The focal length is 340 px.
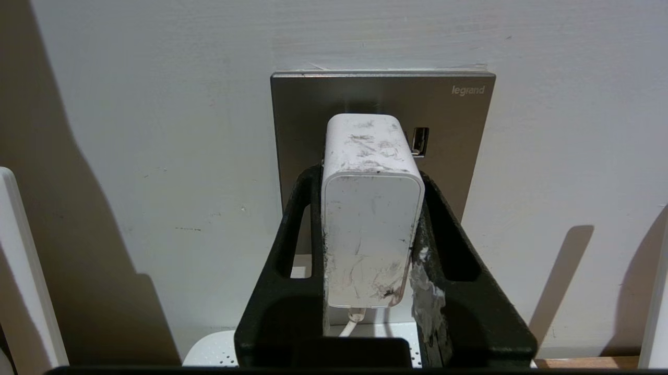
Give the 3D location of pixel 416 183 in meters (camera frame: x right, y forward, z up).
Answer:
(0.022, 0.090, 0.002)

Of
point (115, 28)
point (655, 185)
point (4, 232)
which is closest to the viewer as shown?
point (4, 232)

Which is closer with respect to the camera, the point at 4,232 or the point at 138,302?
the point at 4,232

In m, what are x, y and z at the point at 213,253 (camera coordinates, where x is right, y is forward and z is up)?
(-0.063, 0.175, -0.032)

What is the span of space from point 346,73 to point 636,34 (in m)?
0.114

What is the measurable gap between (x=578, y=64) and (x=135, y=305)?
0.249 m

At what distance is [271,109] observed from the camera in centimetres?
14.0

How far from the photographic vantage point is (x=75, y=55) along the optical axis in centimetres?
12.9

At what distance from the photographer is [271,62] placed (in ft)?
0.432

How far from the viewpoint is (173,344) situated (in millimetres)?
209

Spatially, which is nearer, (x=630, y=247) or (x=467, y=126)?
(x=467, y=126)

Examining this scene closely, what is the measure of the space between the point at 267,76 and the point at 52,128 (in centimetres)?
9.6

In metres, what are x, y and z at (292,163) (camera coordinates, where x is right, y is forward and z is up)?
(-0.018, 0.143, 0.012)

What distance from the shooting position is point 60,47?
0.128m

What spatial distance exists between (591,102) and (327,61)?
0.113 meters

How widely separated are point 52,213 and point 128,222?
0.036m

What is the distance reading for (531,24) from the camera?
5.01 inches

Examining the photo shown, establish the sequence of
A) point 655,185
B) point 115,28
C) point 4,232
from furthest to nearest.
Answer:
point 655,185 > point 115,28 > point 4,232

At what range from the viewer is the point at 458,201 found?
0.515ft

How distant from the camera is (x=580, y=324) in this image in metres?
0.210

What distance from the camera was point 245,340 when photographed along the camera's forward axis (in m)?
0.063

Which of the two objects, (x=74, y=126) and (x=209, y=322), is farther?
(x=209, y=322)

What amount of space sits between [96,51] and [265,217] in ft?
0.314
